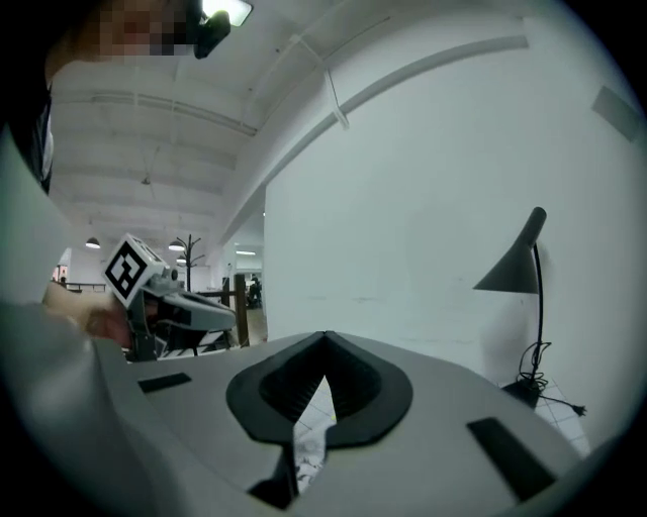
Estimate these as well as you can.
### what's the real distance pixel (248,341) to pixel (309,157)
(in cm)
273.8 cm.

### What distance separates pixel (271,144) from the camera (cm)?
139.2 cm.

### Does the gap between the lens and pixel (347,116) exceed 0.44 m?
Yes.

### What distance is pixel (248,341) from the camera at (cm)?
220.2 cm.

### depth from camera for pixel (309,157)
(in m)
0.978 m.

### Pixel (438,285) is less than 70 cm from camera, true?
Yes.

